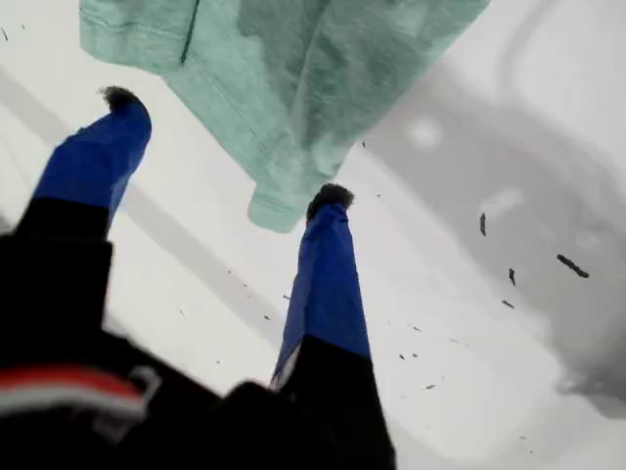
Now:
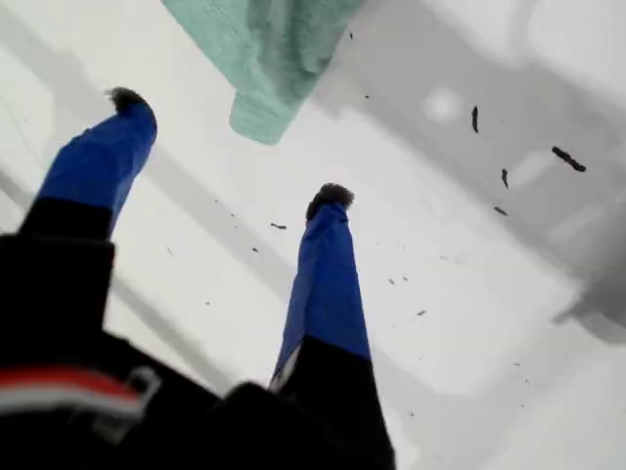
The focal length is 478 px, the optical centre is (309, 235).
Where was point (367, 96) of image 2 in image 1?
[379, 194]
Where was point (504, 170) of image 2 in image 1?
[511, 270]
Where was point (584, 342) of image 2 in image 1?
[587, 421]
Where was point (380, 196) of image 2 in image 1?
[391, 282]
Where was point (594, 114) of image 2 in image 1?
[597, 228]
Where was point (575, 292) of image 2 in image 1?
[580, 376]
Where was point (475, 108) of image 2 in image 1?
[484, 215]
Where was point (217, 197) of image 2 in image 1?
[232, 270]
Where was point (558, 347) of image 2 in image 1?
[563, 424]
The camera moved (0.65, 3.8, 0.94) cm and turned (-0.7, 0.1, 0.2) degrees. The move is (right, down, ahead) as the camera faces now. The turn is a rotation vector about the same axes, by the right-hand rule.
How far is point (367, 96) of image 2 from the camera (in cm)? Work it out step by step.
Match in image 1: (379, 194)
Lens distortion: small
Corrected for the turn = (379, 194) rotated by (0.7, -0.1, -0.2) degrees = (378, 188)
Shift in y = 188 − 96 = 92 px
Pixels from centre = 188 − 235 = -47 px
Depth = (focal length × move down − pixels from centre × move ahead) / shift = (478 × 3.8 − (-47) × 0.94) / 92 = (1816.4 − (-44.18)) / 92 = 1860.58 / 92 = 20.2 cm
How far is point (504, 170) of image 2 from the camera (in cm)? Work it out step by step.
Match in image 1: (511, 270)
Lens distortion: small
Corrected for the turn = (511, 270) rotated by (0.7, -0.1, -0.2) degrees = (510, 263)
Shift in y = 263 − 170 = 93 px
Pixels from centre = 263 − 235 = 28 px
Depth = (focal length × move down − pixels from centre × move ahead) / shift = (478 × 3.8 − 28 × 0.94) / 93 = (1816.4 − 26.32) / 93 = 1790.08 / 93 = 19.2 cm
